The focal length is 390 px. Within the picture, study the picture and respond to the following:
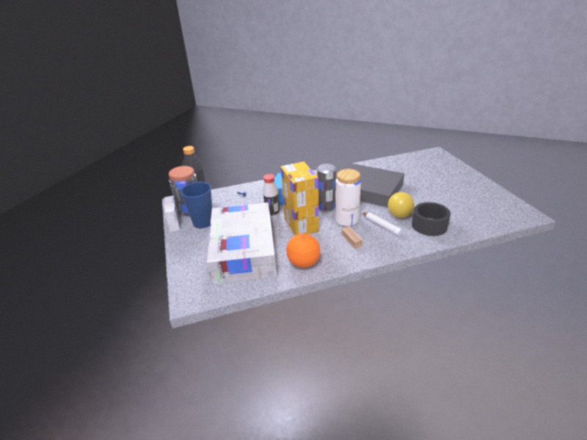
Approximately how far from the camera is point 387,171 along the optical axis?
1256 mm

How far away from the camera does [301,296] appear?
2120 millimetres

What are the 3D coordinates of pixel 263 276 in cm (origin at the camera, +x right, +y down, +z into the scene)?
(-7.2, 13.2, 92.7)

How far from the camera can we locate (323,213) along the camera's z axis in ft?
3.768

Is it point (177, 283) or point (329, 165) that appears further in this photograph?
point (329, 165)

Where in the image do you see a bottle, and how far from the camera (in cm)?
(271, 196), 109.0 cm

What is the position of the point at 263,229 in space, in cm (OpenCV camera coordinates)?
(-7.4, 2.5, 97.7)

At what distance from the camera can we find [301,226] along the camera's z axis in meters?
1.046

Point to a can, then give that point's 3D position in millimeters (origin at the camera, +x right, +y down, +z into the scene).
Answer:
[326, 187], at (94, -92, 1105)

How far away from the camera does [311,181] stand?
98.1cm

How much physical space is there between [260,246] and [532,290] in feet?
5.897

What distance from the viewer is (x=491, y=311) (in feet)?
6.473

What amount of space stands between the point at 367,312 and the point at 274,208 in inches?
43.85

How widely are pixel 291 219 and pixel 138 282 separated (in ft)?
5.092

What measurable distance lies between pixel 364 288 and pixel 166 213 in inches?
53.49

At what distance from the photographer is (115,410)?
1.635 metres

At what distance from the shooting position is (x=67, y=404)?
1668 mm

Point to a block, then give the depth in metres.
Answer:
(352,237), 1.011 metres

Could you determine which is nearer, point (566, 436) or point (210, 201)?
point (210, 201)

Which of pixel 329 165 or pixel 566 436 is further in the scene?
pixel 566 436
